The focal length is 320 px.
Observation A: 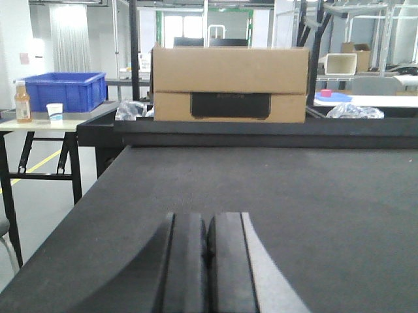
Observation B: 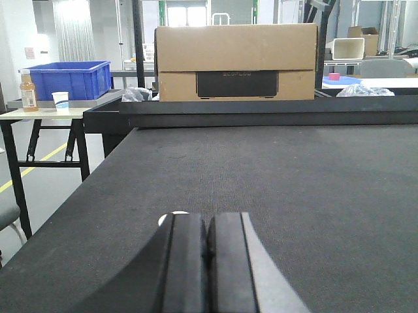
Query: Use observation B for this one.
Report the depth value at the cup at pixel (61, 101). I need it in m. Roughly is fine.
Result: 1.34 m
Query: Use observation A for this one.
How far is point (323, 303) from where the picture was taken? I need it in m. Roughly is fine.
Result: 0.37 m
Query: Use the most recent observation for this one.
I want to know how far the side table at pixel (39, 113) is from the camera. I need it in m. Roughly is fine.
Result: 1.34 m
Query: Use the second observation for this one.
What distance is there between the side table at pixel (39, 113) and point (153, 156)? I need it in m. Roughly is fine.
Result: 0.84 m
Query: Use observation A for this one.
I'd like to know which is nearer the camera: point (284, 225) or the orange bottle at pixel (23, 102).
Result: point (284, 225)
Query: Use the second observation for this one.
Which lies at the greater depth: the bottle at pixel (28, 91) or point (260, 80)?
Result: the bottle at pixel (28, 91)
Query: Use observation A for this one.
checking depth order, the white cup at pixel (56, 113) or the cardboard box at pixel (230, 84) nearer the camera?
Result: the cardboard box
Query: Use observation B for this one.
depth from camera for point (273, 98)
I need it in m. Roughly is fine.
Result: 0.94 m
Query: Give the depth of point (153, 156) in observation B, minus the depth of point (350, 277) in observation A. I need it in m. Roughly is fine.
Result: 0.32 m
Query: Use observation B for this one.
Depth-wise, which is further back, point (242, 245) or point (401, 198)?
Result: point (401, 198)
